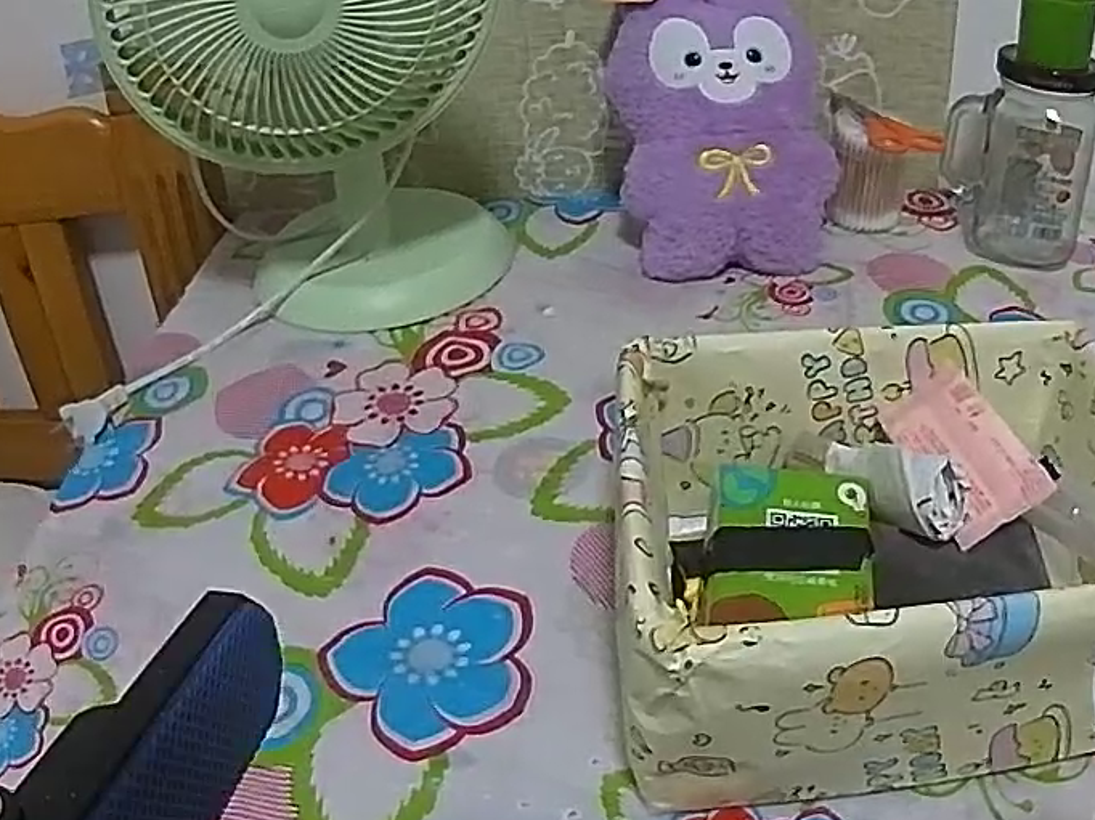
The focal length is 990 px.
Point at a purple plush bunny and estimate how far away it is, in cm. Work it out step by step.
Position in the image: (712, 69)
Edge pixels: (630, 130), (816, 101)
Size in pixels = √((816 − 630)² + (130 − 101)²) = 188 px
Actual size ≈ 12.1 cm
Distance from the camera = focal length × actual size / size in pixels = 990 × 12.1 / 188 = 63.7 cm
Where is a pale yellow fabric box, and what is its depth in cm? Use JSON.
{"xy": [818, 708], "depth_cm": 26.5}
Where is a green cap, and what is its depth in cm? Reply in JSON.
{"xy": [1058, 20], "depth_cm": 57.3}
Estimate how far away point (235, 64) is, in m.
0.44
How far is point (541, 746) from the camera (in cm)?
33.2
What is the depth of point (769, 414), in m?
0.40
